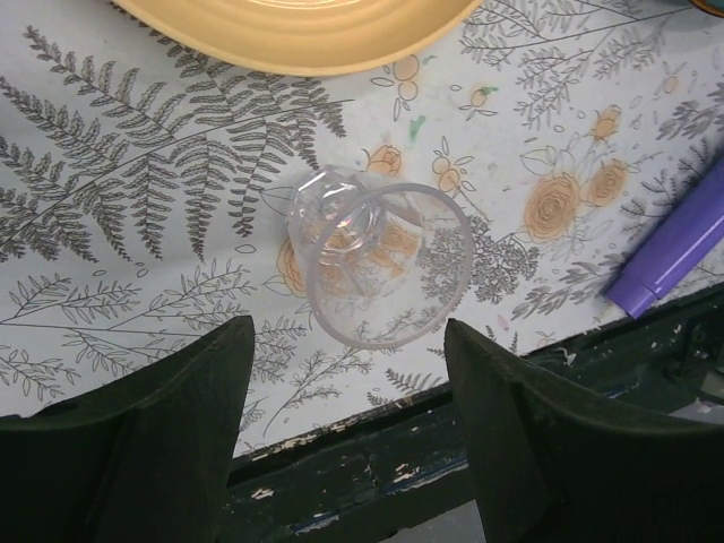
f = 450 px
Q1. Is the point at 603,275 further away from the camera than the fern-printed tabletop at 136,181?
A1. yes

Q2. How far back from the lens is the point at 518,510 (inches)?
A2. Maybe 3.3in.

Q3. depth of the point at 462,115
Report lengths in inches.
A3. The point at 462,115 sits about 8.6in away.

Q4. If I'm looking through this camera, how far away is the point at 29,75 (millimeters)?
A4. Its depth is about 153mm.

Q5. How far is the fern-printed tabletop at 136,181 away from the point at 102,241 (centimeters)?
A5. About 3.0cm apart.

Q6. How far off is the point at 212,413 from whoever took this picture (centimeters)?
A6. It's roughly 10.5cm from the lens.

